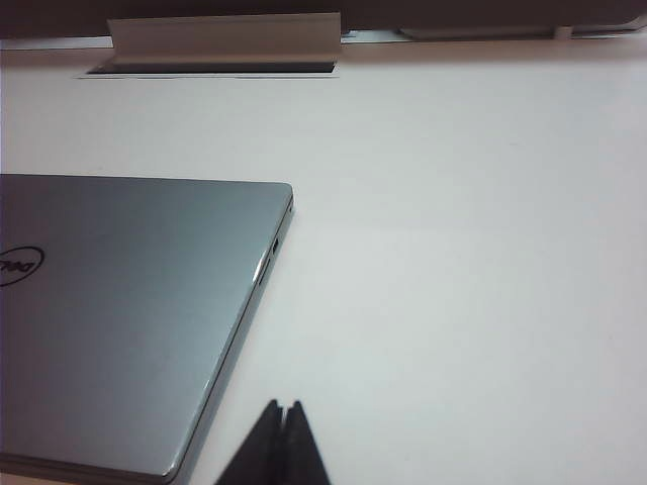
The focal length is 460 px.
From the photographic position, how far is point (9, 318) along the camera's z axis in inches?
9.91

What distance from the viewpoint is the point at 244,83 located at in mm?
611

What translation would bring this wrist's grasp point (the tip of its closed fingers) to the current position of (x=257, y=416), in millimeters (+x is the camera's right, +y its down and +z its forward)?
(-26, 48, 128)

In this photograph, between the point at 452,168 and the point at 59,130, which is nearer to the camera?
the point at 452,168

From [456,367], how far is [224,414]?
12.0cm

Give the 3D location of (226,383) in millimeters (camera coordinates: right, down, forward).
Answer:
(-53, 73, 238)

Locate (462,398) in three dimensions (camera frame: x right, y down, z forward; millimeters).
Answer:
(65, 77, 226)

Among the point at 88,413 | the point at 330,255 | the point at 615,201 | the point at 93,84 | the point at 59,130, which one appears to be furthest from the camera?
the point at 93,84

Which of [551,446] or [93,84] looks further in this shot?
[93,84]

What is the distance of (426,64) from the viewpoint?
63.8 cm

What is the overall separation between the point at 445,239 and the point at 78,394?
239 millimetres

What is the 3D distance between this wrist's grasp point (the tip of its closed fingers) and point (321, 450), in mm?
127

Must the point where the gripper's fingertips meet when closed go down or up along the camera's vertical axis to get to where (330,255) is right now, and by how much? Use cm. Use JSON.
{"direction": "up", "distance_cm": 2.7}

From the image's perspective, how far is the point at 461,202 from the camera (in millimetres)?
363

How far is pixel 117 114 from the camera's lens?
1.781ft

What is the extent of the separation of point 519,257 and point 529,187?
0.09 meters

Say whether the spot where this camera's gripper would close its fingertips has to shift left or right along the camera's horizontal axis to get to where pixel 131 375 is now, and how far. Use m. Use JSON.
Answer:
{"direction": "left", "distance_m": 0.084}

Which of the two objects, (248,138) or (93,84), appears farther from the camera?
(93,84)

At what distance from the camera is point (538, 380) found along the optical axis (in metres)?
0.23

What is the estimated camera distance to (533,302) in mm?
275

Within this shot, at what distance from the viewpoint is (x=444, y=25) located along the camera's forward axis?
0.70m

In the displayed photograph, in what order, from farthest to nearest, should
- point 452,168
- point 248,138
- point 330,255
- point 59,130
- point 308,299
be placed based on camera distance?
point 59,130
point 248,138
point 452,168
point 330,255
point 308,299

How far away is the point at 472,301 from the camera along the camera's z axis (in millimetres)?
278

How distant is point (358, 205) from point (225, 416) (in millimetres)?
197

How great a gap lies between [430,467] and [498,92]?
1.524 ft

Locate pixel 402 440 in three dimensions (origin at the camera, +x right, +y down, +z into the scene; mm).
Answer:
(34, 91, 211)

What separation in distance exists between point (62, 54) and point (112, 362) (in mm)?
743
